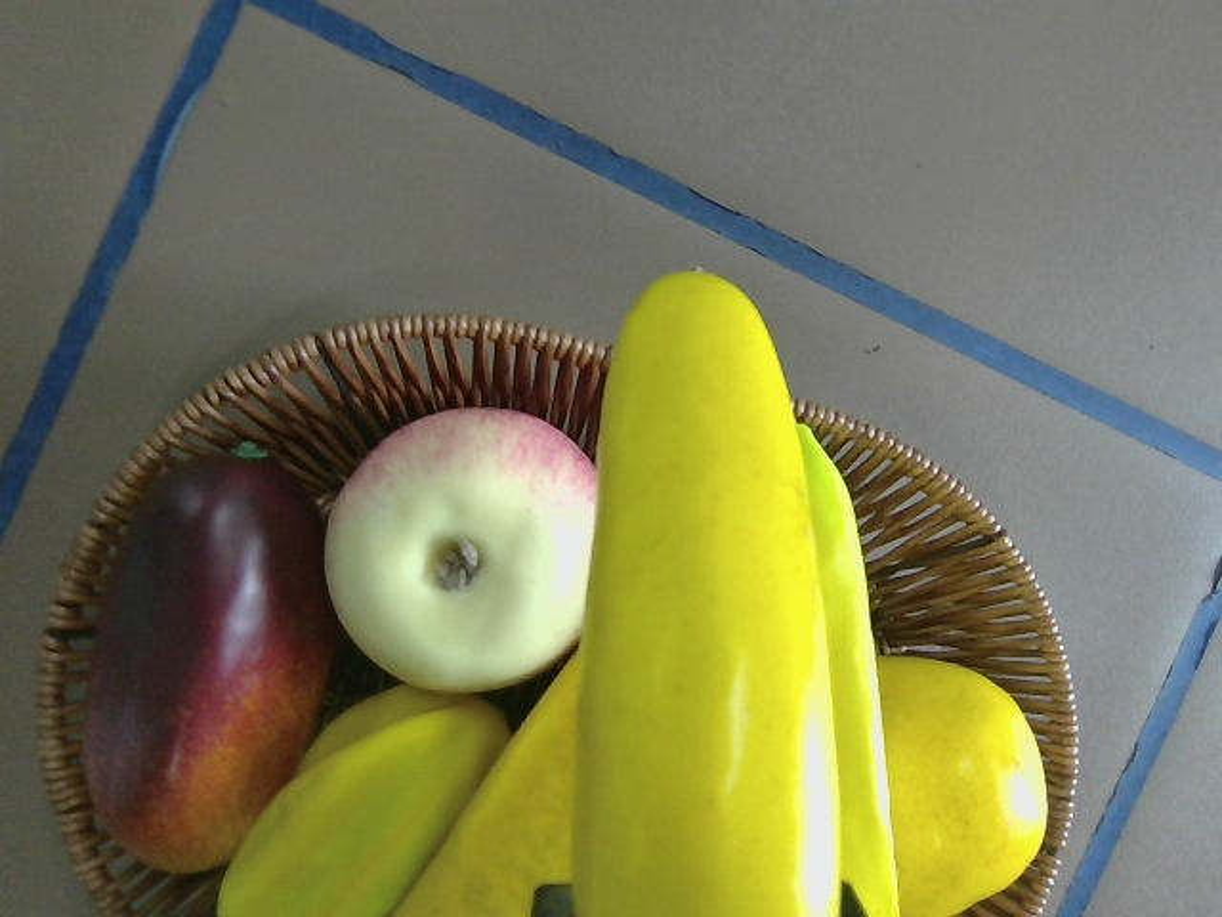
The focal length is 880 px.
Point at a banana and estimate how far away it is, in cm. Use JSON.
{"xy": [707, 801], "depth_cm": 8.5}
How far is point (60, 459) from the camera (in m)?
0.288
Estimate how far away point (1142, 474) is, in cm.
32.0
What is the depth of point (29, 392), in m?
0.286
